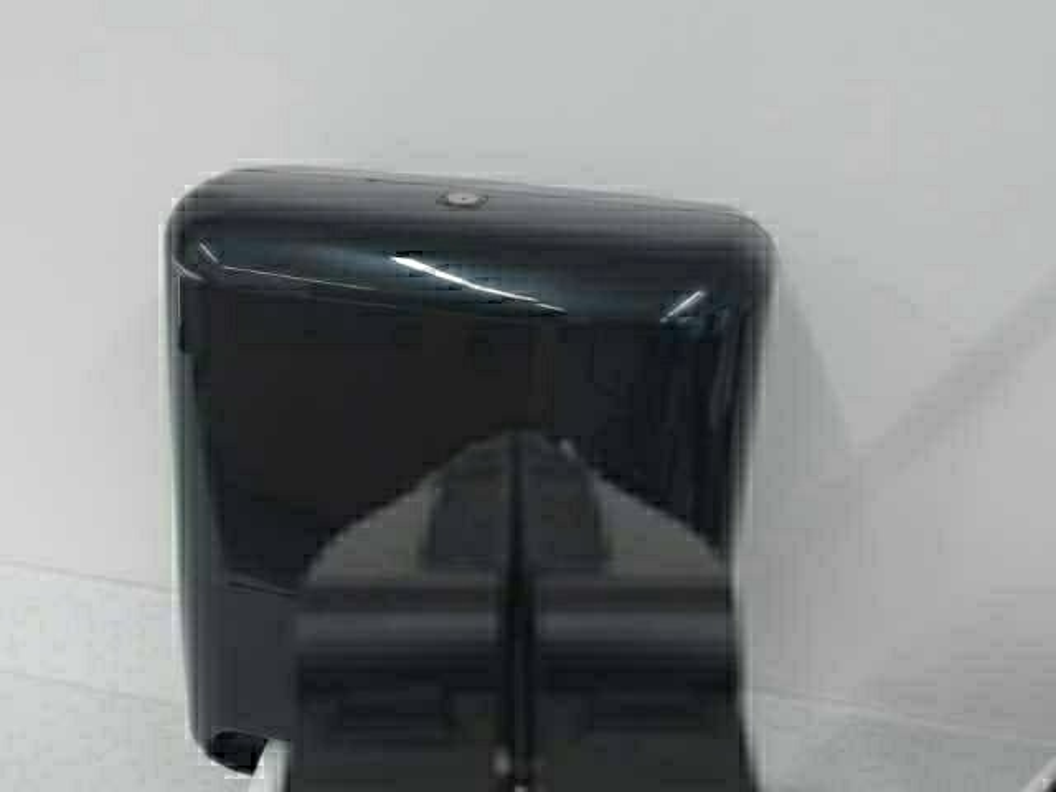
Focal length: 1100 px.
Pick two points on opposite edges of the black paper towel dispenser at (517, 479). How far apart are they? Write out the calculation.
Physical span ≈ 28.7 cm
Edge pixels: (177, 479), (738, 479)
Span in the image = 738 - 177 = 561 px
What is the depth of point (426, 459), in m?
0.520
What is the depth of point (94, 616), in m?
0.800
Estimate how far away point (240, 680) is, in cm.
59.0
